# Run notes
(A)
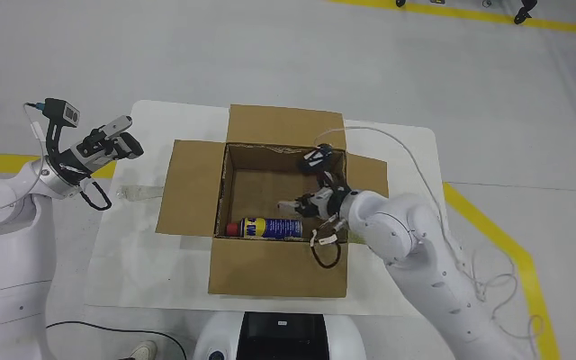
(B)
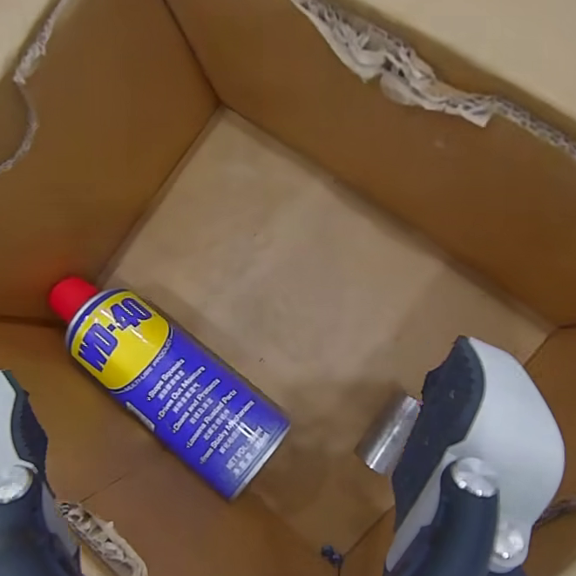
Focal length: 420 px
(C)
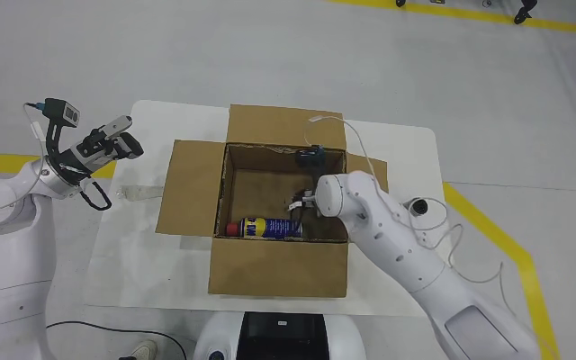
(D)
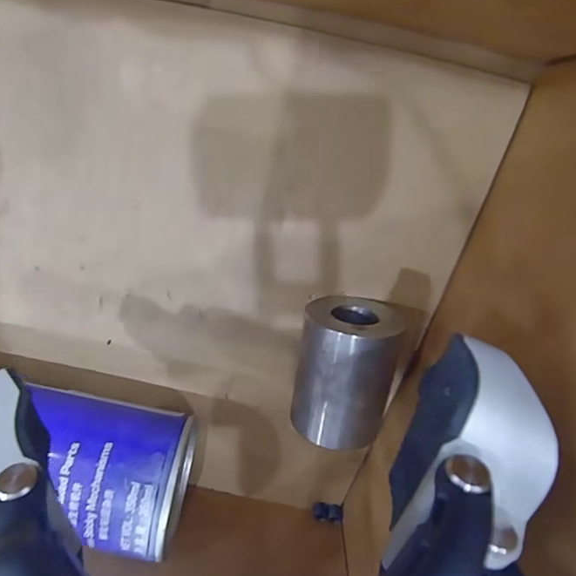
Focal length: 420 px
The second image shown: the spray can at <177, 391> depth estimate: 10 in
